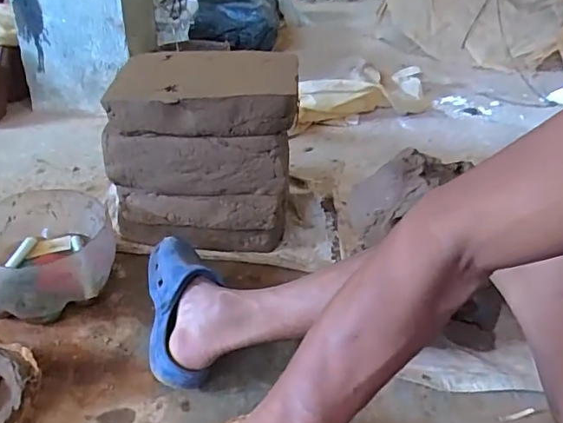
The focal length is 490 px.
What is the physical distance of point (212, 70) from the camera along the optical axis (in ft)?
2.797

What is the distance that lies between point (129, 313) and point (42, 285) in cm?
15.2

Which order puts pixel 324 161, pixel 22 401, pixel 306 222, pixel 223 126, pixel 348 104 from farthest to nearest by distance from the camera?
pixel 348 104 → pixel 324 161 → pixel 306 222 → pixel 223 126 → pixel 22 401

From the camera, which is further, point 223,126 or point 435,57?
point 435,57

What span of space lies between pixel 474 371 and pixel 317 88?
35.38 inches

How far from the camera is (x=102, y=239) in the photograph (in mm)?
741

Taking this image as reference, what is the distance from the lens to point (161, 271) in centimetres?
73.0

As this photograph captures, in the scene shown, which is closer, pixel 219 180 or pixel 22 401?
pixel 22 401

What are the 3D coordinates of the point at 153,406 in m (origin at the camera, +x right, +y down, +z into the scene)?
(-0.167, 0.255, 0.628)

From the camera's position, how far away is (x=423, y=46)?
2.184m

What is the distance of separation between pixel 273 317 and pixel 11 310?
387 mm

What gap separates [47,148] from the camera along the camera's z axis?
4.185 ft

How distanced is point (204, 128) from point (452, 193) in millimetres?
460

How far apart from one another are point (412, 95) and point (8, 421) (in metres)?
1.529

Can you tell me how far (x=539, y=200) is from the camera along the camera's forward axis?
0.317 m

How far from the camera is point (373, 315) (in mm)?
374

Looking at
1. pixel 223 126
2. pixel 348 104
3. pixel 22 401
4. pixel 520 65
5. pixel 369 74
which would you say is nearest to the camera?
pixel 22 401

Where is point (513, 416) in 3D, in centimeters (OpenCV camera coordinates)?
(28.6, 25.7, 66.9)

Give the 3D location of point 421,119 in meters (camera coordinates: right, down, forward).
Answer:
(0.409, -0.275, 1.546)

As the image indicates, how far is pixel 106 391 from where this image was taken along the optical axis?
64.1cm

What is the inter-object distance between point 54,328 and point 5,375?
14.7 cm

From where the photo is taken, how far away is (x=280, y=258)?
898mm

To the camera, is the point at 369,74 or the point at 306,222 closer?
the point at 306,222
